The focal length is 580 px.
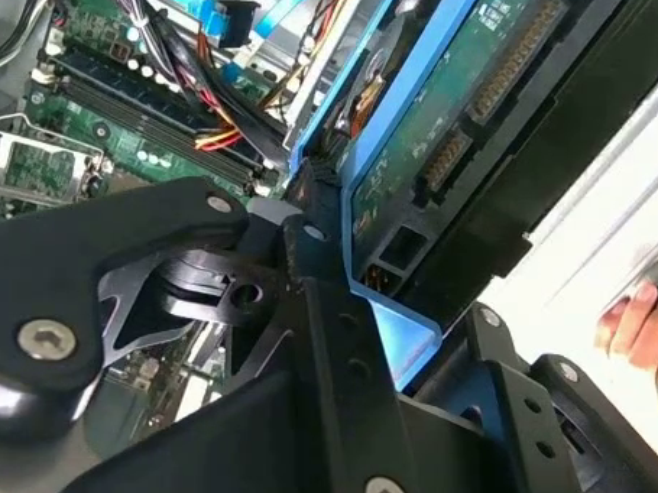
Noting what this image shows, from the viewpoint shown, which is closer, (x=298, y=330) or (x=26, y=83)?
(x=298, y=330)

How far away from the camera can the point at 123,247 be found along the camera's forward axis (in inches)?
3.37

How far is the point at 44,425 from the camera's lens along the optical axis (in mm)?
63

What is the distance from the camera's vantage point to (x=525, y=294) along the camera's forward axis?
0.450 metres

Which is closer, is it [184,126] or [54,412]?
[54,412]

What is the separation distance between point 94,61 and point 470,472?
0.345 metres

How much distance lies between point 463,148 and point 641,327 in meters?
0.372

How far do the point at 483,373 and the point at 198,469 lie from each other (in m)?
0.055

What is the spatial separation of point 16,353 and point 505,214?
0.291 feet

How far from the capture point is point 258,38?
0.309 m

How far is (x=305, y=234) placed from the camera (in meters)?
0.117

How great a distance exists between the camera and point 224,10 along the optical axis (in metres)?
0.178

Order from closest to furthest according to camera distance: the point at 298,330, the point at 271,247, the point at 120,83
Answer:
the point at 298,330 < the point at 271,247 < the point at 120,83

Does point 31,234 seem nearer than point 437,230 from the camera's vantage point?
Yes

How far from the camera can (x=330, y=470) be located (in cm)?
6.3

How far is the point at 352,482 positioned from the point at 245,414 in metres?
0.017

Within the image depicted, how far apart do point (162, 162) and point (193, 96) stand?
3.38 inches

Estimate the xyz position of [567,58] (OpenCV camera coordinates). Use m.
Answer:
(0.042, -0.033, 0.100)

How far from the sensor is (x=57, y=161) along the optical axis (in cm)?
39.1

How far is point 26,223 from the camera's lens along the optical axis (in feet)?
0.263

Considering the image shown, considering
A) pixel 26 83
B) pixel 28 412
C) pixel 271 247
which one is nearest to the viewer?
pixel 28 412

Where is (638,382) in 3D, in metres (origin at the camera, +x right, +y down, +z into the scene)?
(0.222, 0.098, 0.408)

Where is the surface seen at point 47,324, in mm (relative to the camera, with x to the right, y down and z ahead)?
(-33, 9, 67)
